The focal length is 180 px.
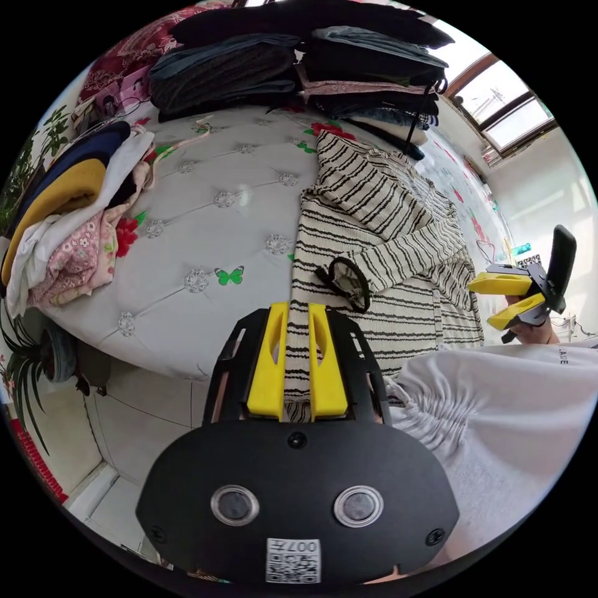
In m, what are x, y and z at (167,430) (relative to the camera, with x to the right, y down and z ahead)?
(-0.837, 0.785, 0.718)

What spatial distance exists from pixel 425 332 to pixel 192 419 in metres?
1.205

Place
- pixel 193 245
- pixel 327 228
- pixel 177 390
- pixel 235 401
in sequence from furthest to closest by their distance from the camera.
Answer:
pixel 177 390 > pixel 327 228 > pixel 193 245 > pixel 235 401

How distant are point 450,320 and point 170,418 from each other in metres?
1.379

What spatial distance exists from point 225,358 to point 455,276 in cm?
49.6

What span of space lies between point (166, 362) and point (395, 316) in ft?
1.095

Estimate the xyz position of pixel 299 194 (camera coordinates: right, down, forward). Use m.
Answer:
(-0.003, -0.180, 0.255)

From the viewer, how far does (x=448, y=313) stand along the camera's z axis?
295 millimetres

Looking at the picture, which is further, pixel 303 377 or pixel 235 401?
pixel 303 377

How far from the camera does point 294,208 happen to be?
0.812 feet

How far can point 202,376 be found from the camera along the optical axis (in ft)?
0.612

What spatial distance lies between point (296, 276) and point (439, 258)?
0.296 metres

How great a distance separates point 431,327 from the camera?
0.276 meters

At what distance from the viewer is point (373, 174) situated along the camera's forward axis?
0.295 metres

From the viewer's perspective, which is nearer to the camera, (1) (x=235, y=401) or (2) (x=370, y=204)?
(1) (x=235, y=401)

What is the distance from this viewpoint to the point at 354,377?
72mm

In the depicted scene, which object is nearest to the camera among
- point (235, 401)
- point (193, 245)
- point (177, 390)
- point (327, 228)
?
point (235, 401)

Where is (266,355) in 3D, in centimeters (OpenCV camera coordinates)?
(-1.7, 2.5, 8.1)

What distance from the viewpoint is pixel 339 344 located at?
88 millimetres

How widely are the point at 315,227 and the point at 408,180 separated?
370mm

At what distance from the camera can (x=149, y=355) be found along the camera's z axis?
16.6 centimetres

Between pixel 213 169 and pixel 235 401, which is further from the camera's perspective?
pixel 213 169

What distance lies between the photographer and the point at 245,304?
0.205 m
